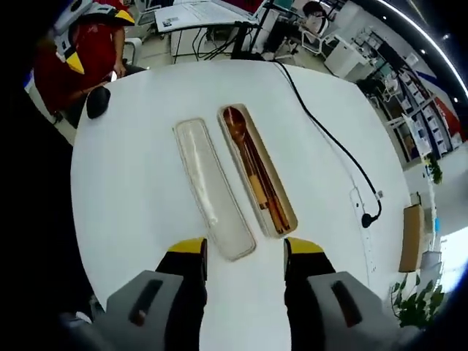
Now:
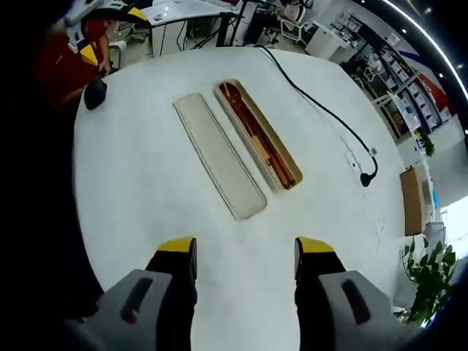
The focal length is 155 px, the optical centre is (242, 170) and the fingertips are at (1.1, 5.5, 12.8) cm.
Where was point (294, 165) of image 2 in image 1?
[291, 211]
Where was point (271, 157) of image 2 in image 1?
[268, 200]
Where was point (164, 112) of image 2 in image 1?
[163, 135]
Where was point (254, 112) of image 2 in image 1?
[257, 147]
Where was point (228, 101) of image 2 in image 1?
[230, 131]
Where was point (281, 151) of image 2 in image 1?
[280, 194]
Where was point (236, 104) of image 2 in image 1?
[239, 135]
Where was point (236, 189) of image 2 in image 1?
[227, 230]
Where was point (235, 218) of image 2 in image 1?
[223, 258]
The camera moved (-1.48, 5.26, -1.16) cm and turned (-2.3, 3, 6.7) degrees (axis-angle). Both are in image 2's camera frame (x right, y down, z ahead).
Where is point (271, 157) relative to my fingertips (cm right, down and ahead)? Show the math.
Match in image 1: (268, 200)
Lens distortion: small
Corrected for the turn = (268, 200) rotated by (2.3, -3, -6.7) degrees = (263, 191)
Parallax in y = 191 − 157 = 34 px
Pixels from centre = 191 − 170 = 21 px
Depth = (focal length × move down − pixels from centre × move ahead) ÷ parallax = (155 × 5.26 − 21 × (-1.16)) ÷ 34 = (815.3 − (-24.36)) ÷ 34 = 839.66 ÷ 34 = 24.7 cm
Right of the camera = (x − centre x) × depth ÷ focal length = (271 − 242) × 24.7 ÷ 155 = 4.6 cm
Down from the camera = (y − centre y) × depth ÷ focal length = (157 − 170) × 24.7 ÷ 155 = -2.1 cm
Offset = (right, down, depth) − fingertips = (4.6, -2.1, 24.7) − (1.1, 5.5, 12.8) = (3.5, -7.6, 11.9) cm
Between the fingers? no
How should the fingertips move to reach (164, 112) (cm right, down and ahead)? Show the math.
Match in image 1: (163, 135)
Lens distortion: too large to triangulate
Estimated depth ≈ 23.7 cm
Right of the camera ≈ -13.8 cm
Down from the camera ≈ -10.4 cm
Offset = (right, down, depth) − fingertips = (-13.8, -10.4, 23.7) − (1.1, 5.5, 12.8) = (-14.9, -15.9, 10.9) cm
Between the fingers? no
